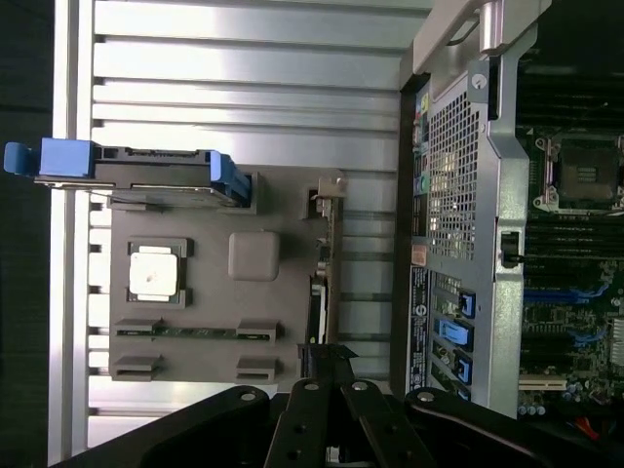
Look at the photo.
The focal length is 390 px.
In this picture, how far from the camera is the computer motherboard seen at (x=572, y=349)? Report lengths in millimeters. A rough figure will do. 364mm
